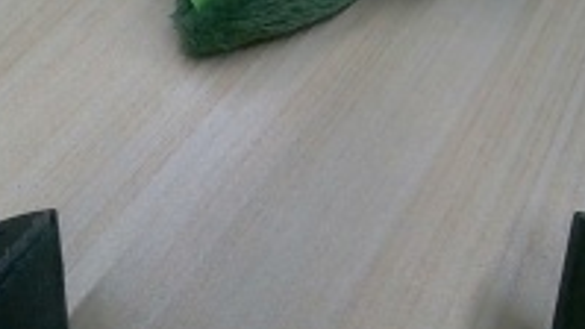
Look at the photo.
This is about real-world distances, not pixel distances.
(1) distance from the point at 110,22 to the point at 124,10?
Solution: 0.5 cm
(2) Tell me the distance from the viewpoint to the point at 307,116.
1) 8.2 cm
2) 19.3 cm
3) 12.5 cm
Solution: 3
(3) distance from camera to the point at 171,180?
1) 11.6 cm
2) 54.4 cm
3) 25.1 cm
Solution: 1
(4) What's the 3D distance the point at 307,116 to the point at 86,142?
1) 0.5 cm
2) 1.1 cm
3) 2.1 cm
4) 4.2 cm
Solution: 4
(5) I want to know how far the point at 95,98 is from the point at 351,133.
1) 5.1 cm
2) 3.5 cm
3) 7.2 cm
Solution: 1
